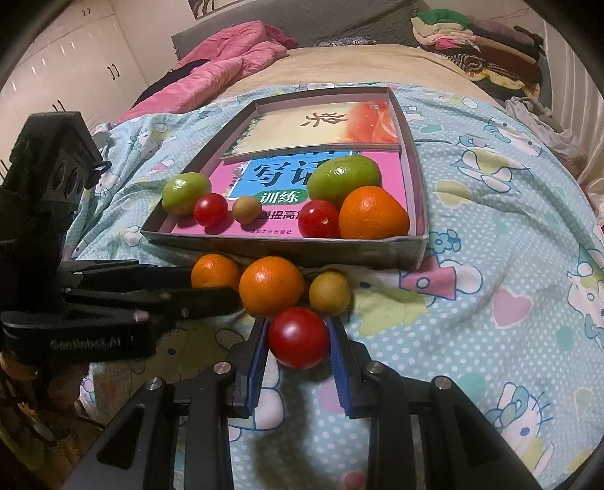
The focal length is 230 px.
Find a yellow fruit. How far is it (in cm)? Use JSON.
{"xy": [330, 288], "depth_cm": 12.7}
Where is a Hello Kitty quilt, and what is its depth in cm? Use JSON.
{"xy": [491, 193], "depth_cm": 14.3}
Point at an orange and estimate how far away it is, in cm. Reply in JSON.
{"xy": [370, 213], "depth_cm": 11.4}
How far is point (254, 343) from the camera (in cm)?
9.4
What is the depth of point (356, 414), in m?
0.07
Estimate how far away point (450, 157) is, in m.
0.17
